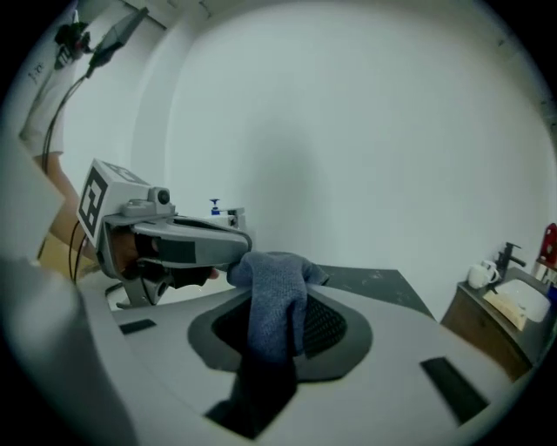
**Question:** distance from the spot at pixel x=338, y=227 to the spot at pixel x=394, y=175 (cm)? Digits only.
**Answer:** 23.2

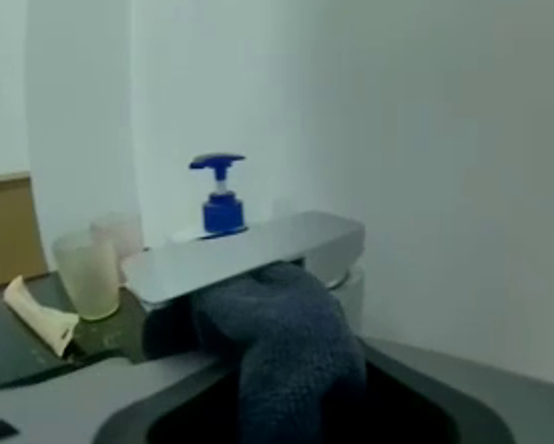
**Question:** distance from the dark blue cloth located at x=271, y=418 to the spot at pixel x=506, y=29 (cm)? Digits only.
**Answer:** 17.5

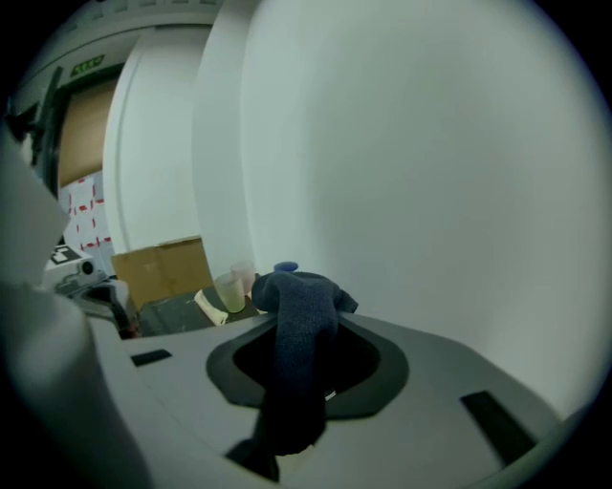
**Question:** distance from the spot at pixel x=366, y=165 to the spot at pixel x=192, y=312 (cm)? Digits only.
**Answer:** 55.5

